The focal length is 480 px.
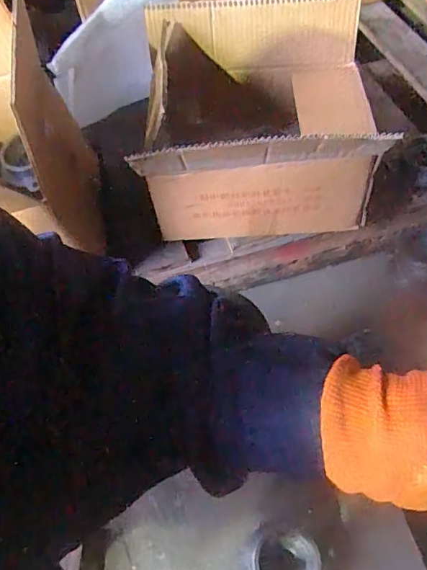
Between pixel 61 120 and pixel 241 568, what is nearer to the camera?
pixel 241 568

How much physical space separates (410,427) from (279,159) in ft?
1.48

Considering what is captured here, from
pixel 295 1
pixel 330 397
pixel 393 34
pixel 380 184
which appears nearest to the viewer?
pixel 330 397

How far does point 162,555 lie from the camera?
2.254 feet

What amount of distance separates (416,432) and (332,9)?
61.8cm

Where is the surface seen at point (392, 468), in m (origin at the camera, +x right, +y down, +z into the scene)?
(0.079, 0.080, 0.217)

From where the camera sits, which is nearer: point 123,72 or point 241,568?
point 241,568

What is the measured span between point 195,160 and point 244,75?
232 millimetres

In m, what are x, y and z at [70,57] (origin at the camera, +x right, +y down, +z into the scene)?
(-0.205, -0.328, 0.680)

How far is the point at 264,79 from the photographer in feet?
2.39

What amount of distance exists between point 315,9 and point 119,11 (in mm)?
269

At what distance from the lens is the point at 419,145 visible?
30.16 inches

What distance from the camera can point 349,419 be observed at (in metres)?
0.22

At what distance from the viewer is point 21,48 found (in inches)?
26.76

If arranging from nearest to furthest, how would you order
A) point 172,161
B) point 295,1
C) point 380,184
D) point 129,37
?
point 172,161, point 295,1, point 129,37, point 380,184

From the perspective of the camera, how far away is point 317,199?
0.68 meters

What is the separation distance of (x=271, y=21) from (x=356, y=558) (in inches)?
29.01

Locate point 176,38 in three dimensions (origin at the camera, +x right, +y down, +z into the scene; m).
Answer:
(-0.052, -0.350, 0.667)

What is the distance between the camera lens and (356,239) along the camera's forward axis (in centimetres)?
82.4

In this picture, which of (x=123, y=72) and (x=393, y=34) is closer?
(x=123, y=72)

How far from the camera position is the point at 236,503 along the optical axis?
2.271ft

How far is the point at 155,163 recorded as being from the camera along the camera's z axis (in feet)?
1.86

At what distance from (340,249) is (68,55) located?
532 mm
